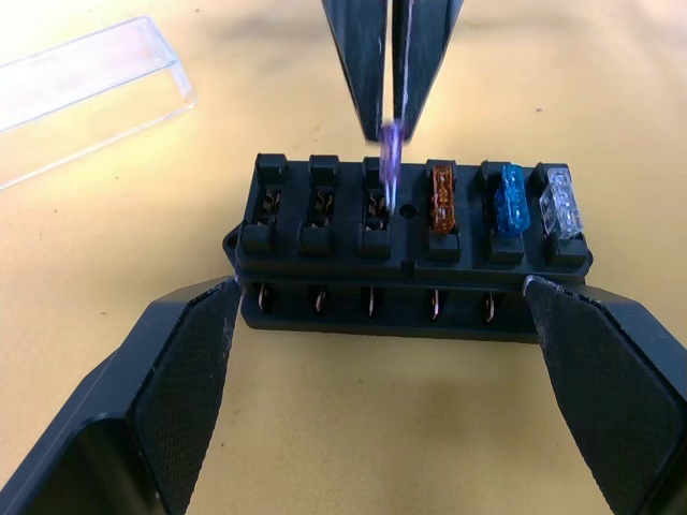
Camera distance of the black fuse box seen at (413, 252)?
Somewhere near 4.3 inches.

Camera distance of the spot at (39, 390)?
Somewhere near 4.7 inches.

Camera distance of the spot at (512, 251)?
Somewhere near 4.2 inches.

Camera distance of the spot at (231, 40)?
Somewhere near 7.7 inches.

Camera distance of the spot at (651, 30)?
Somewhere near 7.7 inches.

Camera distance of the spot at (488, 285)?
Somewhere near 4.3 inches.

